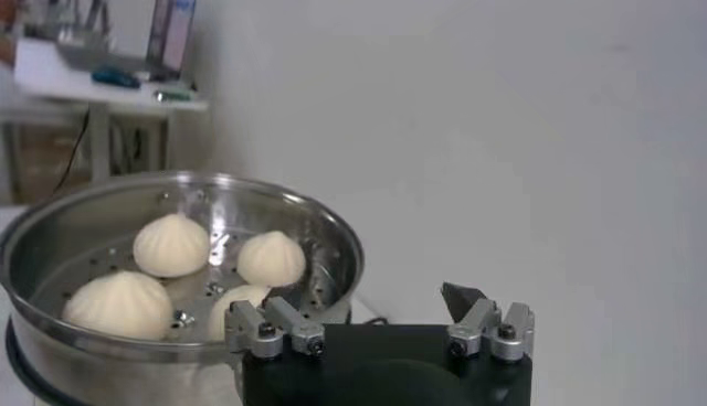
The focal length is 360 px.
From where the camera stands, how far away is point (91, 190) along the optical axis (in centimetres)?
36.9

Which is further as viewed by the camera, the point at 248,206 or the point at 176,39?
the point at 176,39

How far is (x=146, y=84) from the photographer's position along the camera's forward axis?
0.892m

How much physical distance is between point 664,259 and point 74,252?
1.879 feet

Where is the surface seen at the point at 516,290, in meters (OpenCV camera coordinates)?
(0.193, 0.105, 0.438)

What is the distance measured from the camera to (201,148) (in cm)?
125.6

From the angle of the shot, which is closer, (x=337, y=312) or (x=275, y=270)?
(x=337, y=312)

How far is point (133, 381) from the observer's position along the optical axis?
0.217 metres

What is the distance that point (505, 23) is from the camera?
418mm

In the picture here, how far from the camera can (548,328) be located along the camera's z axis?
0.414m

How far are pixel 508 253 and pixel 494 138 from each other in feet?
0.465

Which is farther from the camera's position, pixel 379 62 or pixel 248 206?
pixel 379 62

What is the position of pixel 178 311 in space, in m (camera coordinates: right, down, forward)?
(-0.170, 0.102, 0.341)

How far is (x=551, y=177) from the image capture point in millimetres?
395

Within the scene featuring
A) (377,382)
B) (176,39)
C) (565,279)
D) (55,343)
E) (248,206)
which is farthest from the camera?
(176,39)

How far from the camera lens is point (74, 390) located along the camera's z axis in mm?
228

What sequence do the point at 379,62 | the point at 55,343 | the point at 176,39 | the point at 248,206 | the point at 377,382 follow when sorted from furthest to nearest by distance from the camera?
1. the point at 176,39
2. the point at 379,62
3. the point at 248,206
4. the point at 55,343
5. the point at 377,382

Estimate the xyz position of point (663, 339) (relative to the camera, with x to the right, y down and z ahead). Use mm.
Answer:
(285, 126, 334)

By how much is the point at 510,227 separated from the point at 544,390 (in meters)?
0.195

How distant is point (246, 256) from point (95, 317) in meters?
0.154

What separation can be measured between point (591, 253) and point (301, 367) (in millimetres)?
355

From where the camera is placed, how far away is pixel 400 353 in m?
0.144

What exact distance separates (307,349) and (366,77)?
21.05 inches
